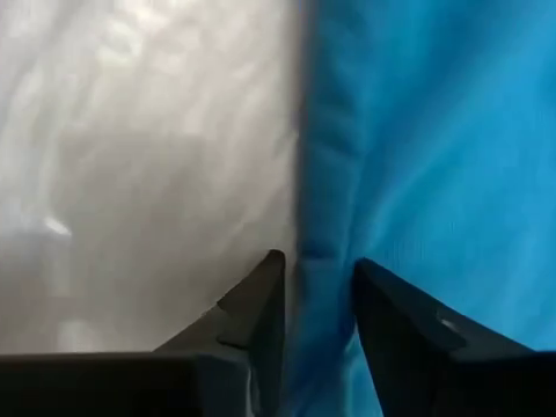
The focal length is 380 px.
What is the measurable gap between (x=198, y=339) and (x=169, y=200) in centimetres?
3.6

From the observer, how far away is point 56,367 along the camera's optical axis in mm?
36

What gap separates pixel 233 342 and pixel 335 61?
0.073 metres

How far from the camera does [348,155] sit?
0.330 feet

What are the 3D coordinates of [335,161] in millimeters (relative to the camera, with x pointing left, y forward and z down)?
(-15, 100, -12)

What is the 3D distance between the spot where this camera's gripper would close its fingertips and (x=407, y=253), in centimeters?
2.8

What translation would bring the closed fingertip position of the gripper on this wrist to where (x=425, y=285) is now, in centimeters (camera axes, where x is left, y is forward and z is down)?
(-3.3, 0.4, 0.3)

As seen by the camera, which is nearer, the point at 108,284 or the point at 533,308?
the point at 108,284

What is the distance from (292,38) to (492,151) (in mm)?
71

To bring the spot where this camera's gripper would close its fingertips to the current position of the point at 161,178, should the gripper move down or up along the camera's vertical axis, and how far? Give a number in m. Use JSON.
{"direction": "up", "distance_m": 0.027}

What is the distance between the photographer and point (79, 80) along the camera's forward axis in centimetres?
7.8

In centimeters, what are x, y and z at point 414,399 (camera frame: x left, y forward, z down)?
(-2.5, 6.7, 3.5)

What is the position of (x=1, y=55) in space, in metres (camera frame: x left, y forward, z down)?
(0.053, 0.072, -0.029)

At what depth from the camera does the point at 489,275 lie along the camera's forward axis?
120mm

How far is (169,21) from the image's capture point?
82 mm

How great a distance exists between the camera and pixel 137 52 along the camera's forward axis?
81 millimetres

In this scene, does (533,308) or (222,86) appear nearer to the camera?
(222,86)

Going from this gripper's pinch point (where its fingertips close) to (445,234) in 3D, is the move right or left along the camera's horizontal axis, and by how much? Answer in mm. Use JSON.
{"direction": "right", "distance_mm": 40}

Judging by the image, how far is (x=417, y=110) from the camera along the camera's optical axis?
10.6cm

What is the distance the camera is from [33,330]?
8.1cm

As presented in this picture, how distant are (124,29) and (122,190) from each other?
34 millimetres

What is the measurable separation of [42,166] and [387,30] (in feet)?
0.296

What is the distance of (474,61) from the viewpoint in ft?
0.354

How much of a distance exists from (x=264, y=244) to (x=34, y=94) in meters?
0.060
